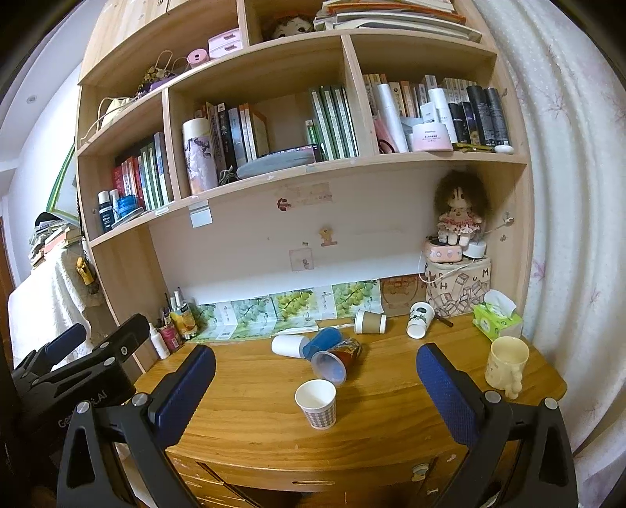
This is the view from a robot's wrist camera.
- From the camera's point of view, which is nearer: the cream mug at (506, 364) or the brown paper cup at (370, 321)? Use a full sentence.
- Checking the cream mug at (506, 364) against the brown paper cup at (370, 321), the one with less depth is the cream mug.
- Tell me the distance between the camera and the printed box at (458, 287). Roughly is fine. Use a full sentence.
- Relative to the camera, the printed box at (458, 287) sits at a depth of 24 in.
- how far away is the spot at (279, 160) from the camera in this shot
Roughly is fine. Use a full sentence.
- Measured from the camera, the spot at (279, 160) is 17 in away.
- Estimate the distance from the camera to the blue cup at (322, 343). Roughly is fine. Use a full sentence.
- The blue cup at (322, 343) lies at roughly 22 in from the camera.
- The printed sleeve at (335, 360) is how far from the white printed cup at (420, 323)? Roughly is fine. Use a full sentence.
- The Euclidean distance from the white printed cup at (420, 323) to the printed sleeve at (335, 360) measures 10 in.
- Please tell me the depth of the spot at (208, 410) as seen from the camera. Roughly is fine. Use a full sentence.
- The depth of the spot at (208, 410) is 18 in.
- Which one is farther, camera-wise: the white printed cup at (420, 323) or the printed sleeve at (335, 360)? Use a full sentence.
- Checking the white printed cup at (420, 323) against the printed sleeve at (335, 360), the farther from the camera turns out to be the white printed cup.
